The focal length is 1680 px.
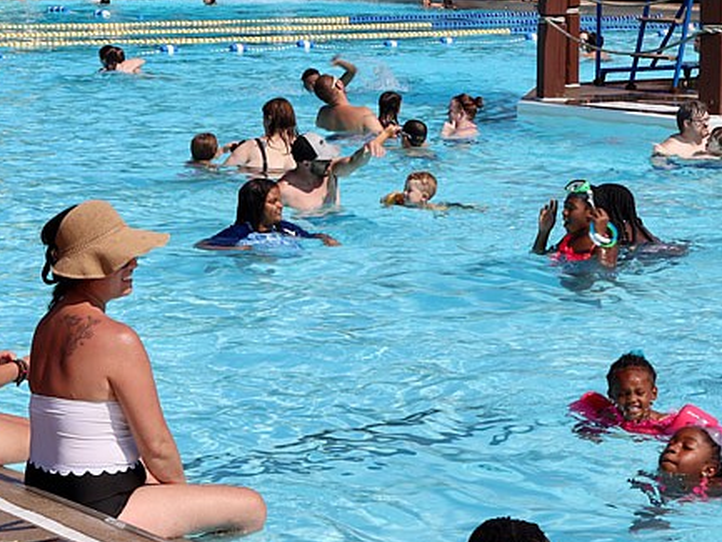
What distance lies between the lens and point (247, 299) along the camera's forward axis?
10.0 m

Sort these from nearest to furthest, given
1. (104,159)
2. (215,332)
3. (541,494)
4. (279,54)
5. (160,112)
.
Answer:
(541,494) < (215,332) < (104,159) < (160,112) < (279,54)

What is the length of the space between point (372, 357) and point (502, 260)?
2305 mm

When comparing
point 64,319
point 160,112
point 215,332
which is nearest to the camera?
point 64,319

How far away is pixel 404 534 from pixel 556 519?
0.61 m

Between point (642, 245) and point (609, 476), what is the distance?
3.89 metres

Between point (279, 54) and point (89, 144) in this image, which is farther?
point (279, 54)

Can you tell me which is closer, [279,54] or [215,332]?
[215,332]

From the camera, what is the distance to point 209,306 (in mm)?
9934

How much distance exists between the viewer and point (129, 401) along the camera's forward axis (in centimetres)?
513

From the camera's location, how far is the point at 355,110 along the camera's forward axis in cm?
1600

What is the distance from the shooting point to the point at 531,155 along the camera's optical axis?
50.0ft

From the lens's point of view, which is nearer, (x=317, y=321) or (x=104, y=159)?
(x=317, y=321)

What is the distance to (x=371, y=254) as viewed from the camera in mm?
11249

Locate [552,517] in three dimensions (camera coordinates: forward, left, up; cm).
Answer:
(662, -76, -97)

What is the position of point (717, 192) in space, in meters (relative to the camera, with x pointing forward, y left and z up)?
(13.14, -2.82, 0.62)

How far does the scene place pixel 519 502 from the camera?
22.2ft

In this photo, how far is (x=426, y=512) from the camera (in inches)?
264

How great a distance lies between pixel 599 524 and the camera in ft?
21.4

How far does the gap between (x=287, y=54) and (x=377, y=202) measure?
468 inches

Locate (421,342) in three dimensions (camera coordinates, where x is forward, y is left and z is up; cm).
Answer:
(914, -33, -39)

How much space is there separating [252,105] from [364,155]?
8024mm

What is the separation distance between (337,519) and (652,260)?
15.2 ft
